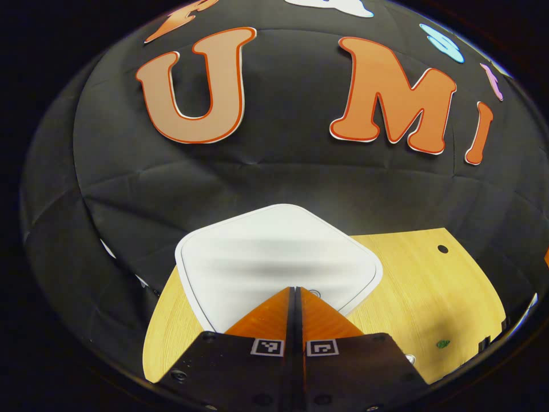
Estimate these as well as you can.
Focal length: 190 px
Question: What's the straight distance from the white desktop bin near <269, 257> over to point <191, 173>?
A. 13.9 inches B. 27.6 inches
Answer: A

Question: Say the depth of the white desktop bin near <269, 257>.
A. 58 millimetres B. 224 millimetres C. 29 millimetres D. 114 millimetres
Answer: B

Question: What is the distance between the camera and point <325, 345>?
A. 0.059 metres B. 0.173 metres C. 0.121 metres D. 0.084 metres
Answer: A

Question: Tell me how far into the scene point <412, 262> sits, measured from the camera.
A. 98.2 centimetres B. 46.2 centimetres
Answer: B

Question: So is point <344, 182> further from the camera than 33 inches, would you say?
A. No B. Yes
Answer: A

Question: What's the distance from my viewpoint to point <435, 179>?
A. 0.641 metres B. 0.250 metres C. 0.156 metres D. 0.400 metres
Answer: D

